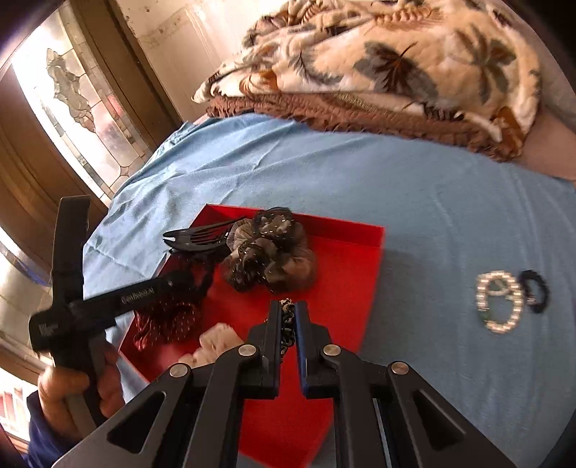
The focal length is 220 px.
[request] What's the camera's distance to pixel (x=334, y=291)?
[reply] Looks like 21 cm.
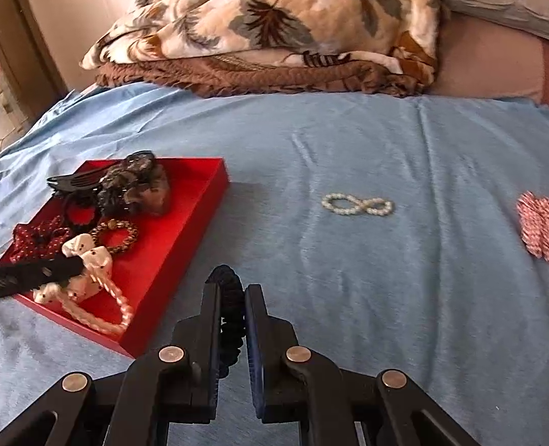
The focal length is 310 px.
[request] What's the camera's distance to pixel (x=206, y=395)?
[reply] Looks like 7 cm.
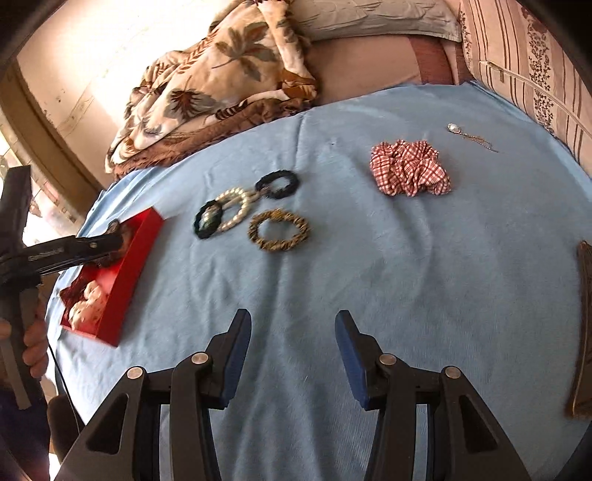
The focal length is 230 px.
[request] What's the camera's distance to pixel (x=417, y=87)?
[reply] Looks like 34 cm.
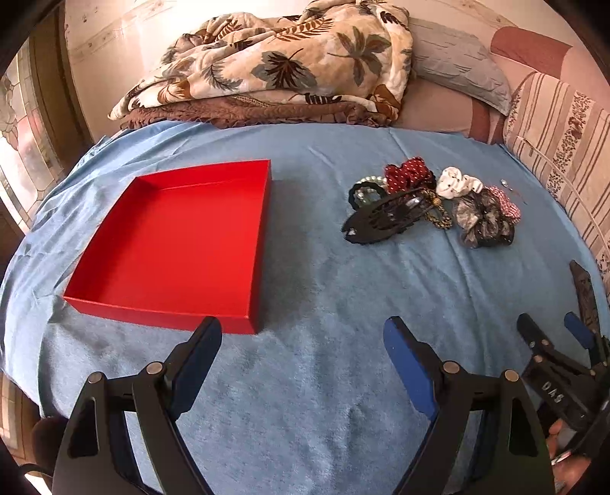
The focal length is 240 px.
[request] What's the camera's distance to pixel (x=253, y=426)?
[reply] Looks like 14 cm.
